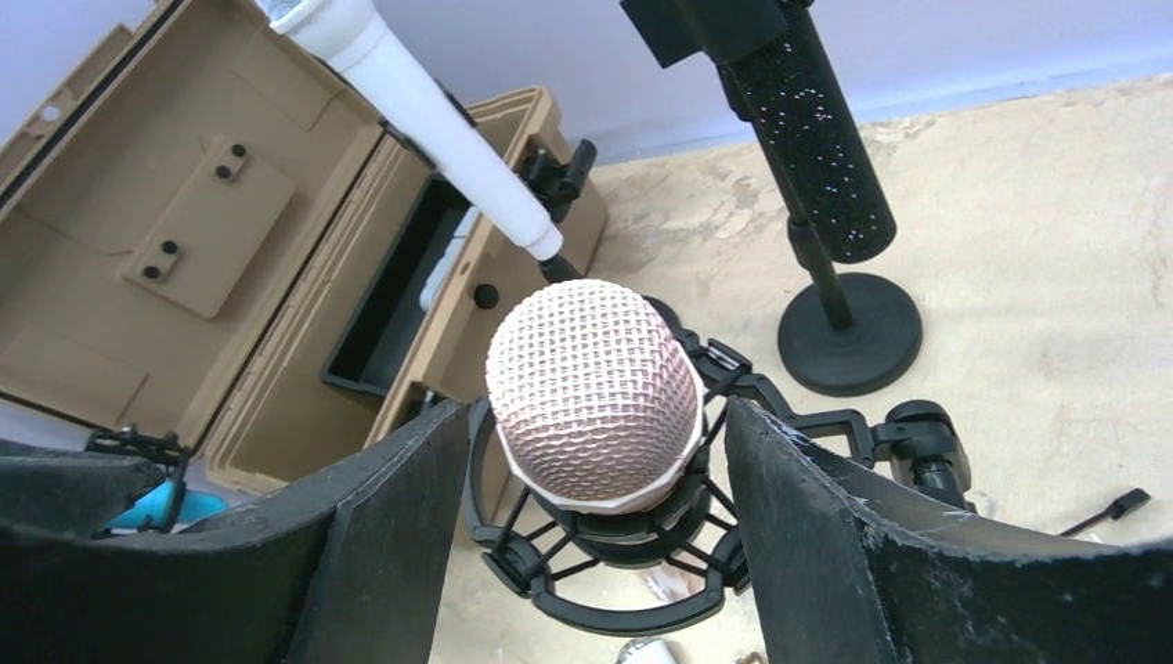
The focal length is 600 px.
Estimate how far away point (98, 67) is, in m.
0.509
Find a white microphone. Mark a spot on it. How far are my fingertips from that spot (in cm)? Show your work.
Where the fingertips would meet: pixel (590, 447), depth ~ 14.8 cm
White microphone: pixel (596, 388), depth ~ 11.8 cm
Ahead = object depth - fingertip depth = 11.8 - 14.8 = -3.0 cm
Right of the fingertips ~ 0.2 cm
Down from the fingertips ~ -1.7 cm
Straight-line distance = sqrt(ahead**2 + right**2 + down**2) = sqrt((-3.0)**2 + 0.2**2 + (-1.7)**2) = 3.5 cm
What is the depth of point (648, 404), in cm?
11.9
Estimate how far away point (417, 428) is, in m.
0.121
